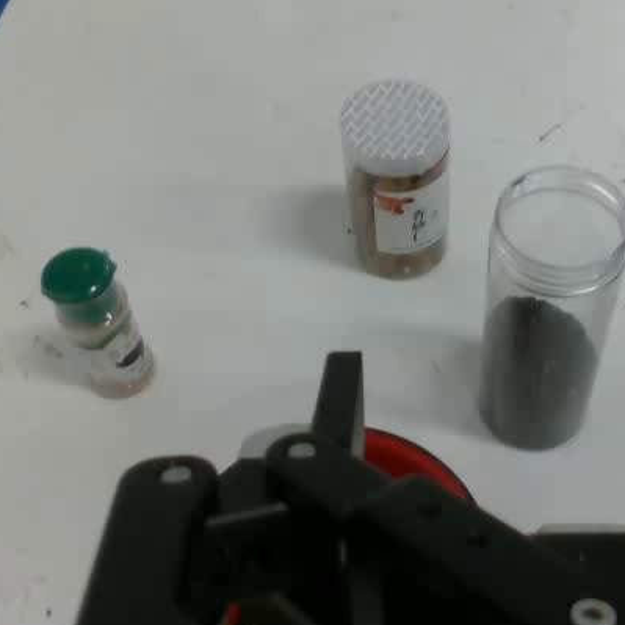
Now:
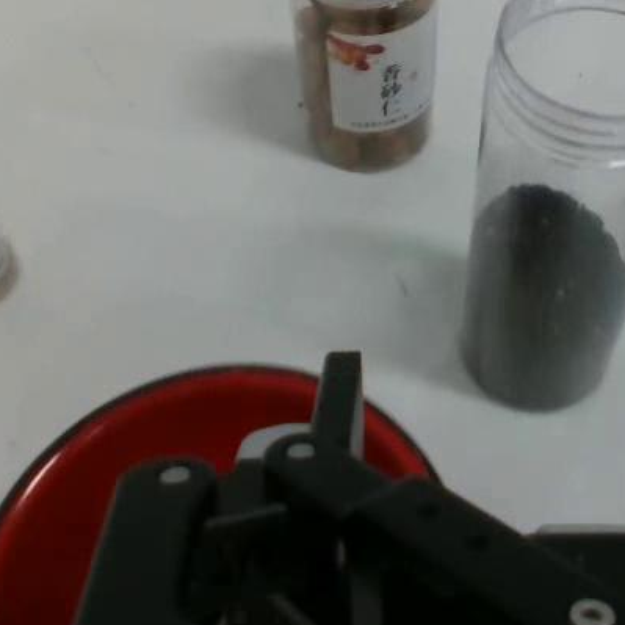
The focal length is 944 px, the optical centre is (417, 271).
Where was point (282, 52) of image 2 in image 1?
[334, 190]
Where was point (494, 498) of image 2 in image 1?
[508, 515]
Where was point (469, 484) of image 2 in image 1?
[490, 506]
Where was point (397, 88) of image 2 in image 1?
[423, 223]
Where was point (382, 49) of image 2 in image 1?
[413, 199]
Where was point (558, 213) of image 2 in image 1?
[540, 321]
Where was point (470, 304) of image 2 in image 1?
[485, 378]
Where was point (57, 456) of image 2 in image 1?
hidden
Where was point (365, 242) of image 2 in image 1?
[404, 332]
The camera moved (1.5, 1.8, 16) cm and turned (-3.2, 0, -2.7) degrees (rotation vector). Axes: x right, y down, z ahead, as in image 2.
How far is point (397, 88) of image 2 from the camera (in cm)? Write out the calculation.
Same point in image 1: (423, 223)
Lens distortion: small
Corrected for the turn = (423, 223) rotated by (3.2, 0, 2.7) degrees = (427, 170)
Parallax in y = 170 - 88 = 82 px
Pixels from centre = 170 - 271 = -101 px
Depth = (focal length * move down - pixels from centre * move ahead) / parallax = (944 * 1.8 - (-101) * 16) / 82 = (1699.2 - (-1616)) / 82 = 3315.2 / 82 = 40.4 cm
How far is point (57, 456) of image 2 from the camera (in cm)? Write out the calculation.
Same point in image 1: hidden, so can't triangulate
Estimated depth ≈ 31.7 cm
